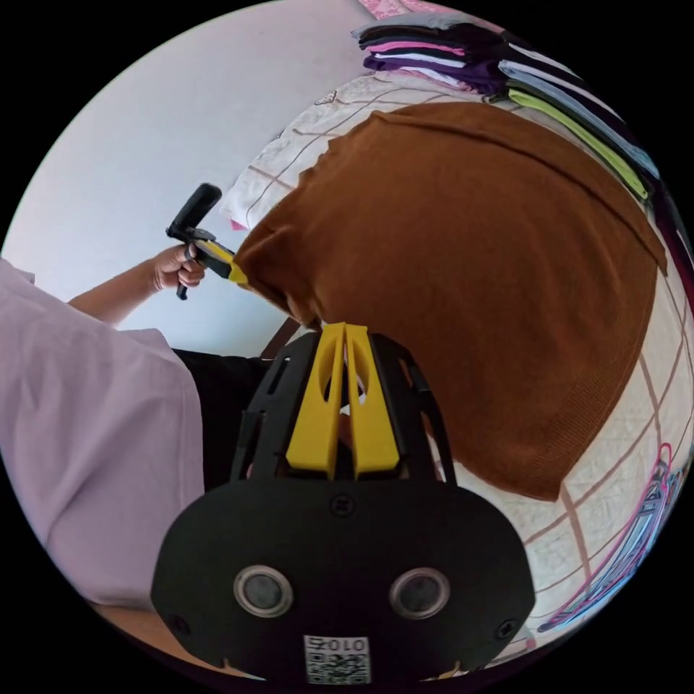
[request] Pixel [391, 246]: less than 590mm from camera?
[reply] yes
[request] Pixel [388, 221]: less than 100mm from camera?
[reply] no
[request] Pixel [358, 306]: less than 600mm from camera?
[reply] yes
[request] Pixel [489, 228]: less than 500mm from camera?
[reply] yes
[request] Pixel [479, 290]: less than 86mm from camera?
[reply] no
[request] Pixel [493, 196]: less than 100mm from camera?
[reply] no
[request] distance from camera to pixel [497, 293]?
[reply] Estimated at 193mm.
